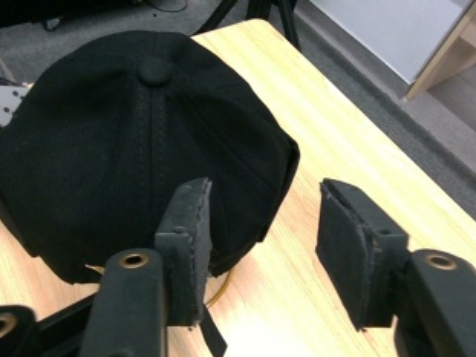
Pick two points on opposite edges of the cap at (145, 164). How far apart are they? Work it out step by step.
Actual size ≈ 17.0 cm
Edge pixels: (55, 273), (228, 66)
Apparent size = √((228 - 55)² + (273 - 66)²) = 270 px
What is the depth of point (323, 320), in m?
0.364
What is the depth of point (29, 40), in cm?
140.9
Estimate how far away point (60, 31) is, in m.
1.465
